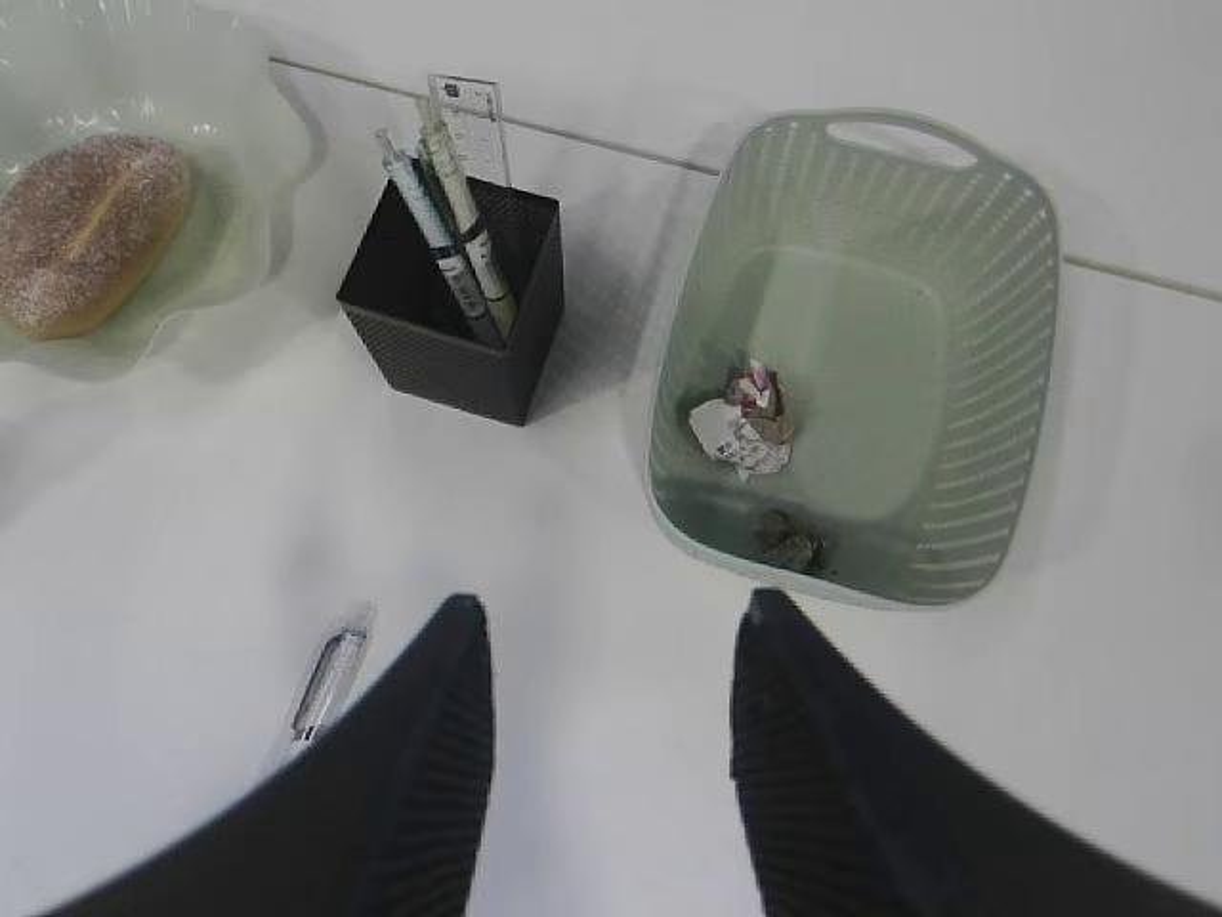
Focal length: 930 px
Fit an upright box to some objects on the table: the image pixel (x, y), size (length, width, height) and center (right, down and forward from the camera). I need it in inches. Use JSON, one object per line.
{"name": "green plastic basket", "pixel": [900, 277], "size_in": [10.2, 6.1, 3.2], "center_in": [4.6, -2.8, 17.5]}

